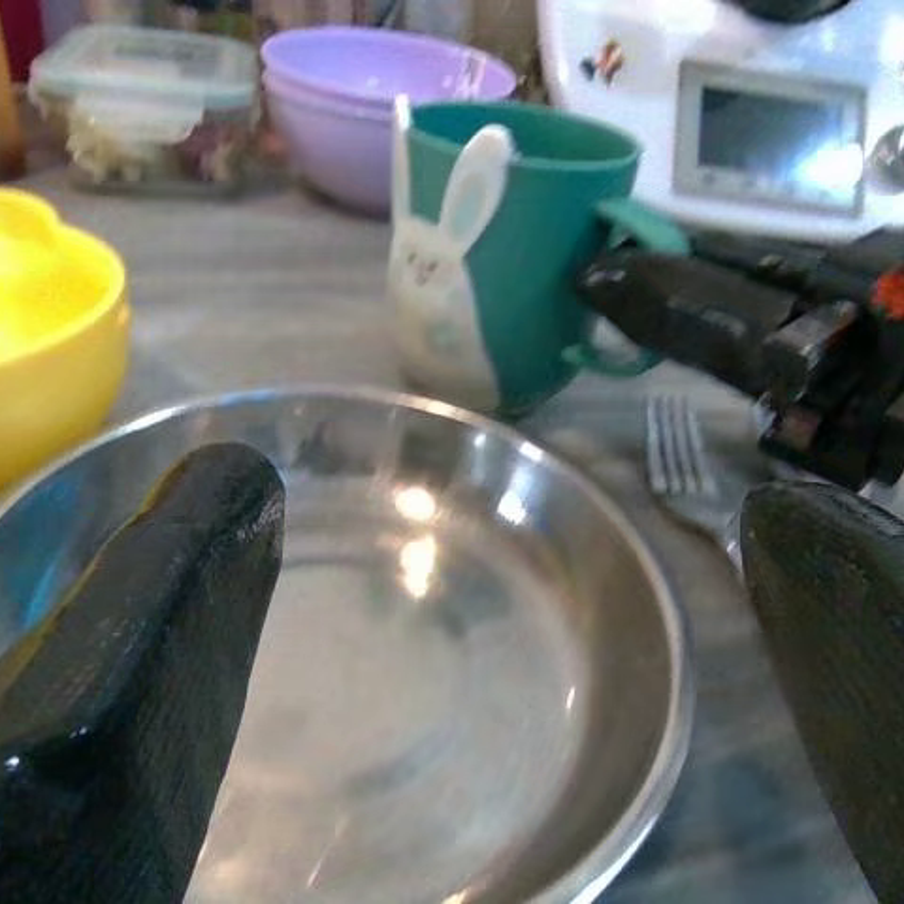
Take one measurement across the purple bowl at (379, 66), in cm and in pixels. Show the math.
True size ≈ 14.8 cm
Opposite edges: (262, 50), (515, 86)
Size in pixels = √((515 − 262)² + (86 − 50)²) = 256 px
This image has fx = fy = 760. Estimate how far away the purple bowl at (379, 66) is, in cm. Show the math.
Depth = focal length × true size ÷ size in pixels = 760 × 14.8 ÷ 256 = 43.9 cm
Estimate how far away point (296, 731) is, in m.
0.175
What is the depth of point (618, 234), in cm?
23.2
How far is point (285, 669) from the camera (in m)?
0.188
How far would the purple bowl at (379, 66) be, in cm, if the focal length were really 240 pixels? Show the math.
Depth = focal length × true size ÷ size in pixels = 240 × 14.8 ÷ 256 = 13.9 cm
